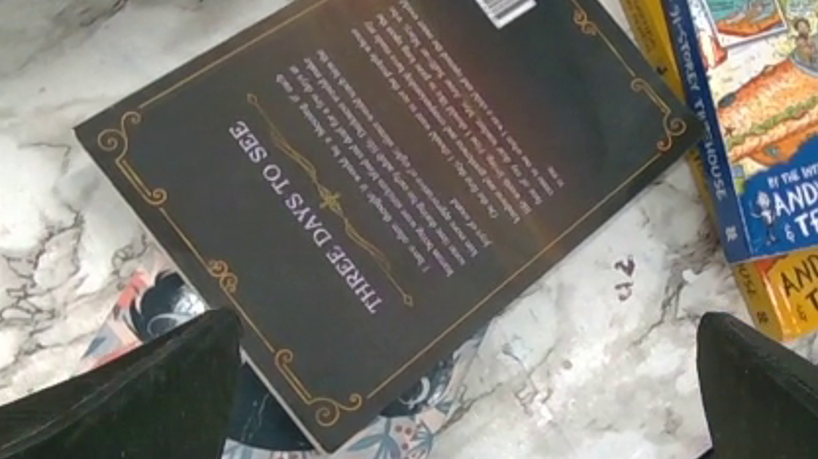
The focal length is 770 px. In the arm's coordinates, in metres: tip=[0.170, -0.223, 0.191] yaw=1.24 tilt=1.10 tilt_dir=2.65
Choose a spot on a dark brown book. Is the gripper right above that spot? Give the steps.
Dark brown book: pixel (367, 169)
Going straight down, the gripper lands at: (371, 361)
Error right in the image ≈ -0.004 m
Error up in the image ≈ 0.073 m
Image right, in the arm's axes = (cos(yaw), sin(yaw)) = (cos(1.24), sin(1.24)) = (0.325, 0.946)
Image up, in the arm's axes = (-sin(yaw), cos(yaw)) = (-0.946, 0.325)
Move = error right × image right + error up × image up = -0.004 × (0.325, 0.946) + 0.073 × (-0.946, 0.325) = (-0.070, 0.020) m
New position = tip + move = (0.170, -0.223) + (-0.070, 0.020) = (0.100, -0.203) m
Distance to move = √((-0.070)² + 0.020²) = 0.073 m
Lined up (within 0.02 m)? 0.073 ≥ 0.02, so no
